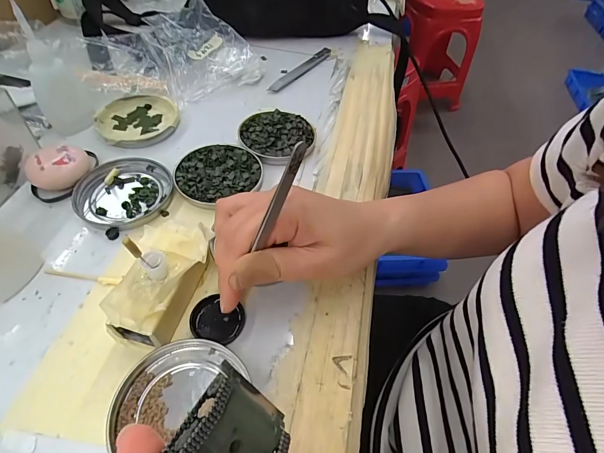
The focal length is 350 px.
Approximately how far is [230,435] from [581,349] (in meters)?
0.161

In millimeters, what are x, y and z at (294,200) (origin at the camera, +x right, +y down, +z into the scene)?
(-5, -16, 212)

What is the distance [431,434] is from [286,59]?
1.520 ft

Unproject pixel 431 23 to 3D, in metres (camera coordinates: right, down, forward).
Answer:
(0.566, -0.890, 1.522)

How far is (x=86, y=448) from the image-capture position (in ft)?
0.633

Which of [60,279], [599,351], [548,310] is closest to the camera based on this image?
[599,351]

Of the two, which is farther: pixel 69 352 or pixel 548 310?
pixel 69 352

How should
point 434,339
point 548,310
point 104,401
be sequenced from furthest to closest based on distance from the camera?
point 434,339
point 104,401
point 548,310

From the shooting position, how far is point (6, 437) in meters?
0.193

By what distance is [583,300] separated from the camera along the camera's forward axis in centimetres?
17.0

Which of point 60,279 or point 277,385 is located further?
point 60,279

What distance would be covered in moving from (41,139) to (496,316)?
0.429 meters

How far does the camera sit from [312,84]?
0.444m

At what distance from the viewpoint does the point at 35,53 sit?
0.303 m

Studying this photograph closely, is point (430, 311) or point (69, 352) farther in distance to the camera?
point (430, 311)

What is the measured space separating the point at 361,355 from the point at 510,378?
0.087 meters

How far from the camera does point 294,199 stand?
0.699 ft

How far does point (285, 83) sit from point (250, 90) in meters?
0.045

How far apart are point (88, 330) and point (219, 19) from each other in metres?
0.385

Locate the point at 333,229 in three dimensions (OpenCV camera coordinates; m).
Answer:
(0.019, 0.002, 0.216)

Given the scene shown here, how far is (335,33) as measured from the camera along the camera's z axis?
1.771ft

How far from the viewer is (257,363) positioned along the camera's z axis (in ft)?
0.745

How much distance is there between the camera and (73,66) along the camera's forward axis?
0.377m
